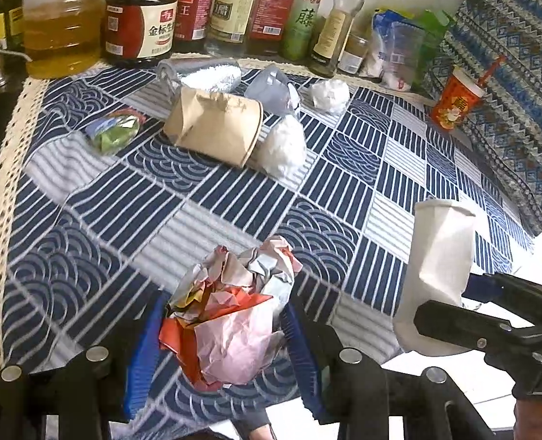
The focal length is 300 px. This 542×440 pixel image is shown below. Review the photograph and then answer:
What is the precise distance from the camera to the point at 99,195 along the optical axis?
218 millimetres

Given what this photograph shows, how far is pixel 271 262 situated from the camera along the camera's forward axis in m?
0.104

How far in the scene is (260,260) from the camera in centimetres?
10.4

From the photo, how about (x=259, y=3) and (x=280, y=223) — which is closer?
(x=280, y=223)

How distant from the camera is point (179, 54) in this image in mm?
391

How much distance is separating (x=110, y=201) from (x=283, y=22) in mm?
404

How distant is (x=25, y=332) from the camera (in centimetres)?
13.6

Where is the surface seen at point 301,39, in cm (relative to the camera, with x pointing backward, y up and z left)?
(-45.4, 31.3, -6.4)

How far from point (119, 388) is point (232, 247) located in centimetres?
17.4

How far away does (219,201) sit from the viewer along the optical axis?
255 millimetres

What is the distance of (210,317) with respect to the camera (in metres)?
0.091

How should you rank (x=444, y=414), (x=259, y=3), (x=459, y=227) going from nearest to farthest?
(x=444, y=414), (x=459, y=227), (x=259, y=3)

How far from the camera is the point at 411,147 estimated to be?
440 millimetres

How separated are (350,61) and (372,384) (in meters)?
0.585

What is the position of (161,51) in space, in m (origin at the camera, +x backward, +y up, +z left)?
(-0.342, 0.232, 0.140)

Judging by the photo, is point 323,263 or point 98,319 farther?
point 323,263

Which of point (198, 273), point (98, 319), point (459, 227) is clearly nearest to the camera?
point (198, 273)

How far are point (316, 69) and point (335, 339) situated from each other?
1.595 feet

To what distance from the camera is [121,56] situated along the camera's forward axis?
0.318 metres

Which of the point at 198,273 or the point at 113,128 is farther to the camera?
the point at 113,128

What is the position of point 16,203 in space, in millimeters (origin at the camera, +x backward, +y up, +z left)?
(-181, 15, 208)

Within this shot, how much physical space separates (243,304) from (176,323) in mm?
26

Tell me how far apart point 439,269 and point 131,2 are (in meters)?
0.399
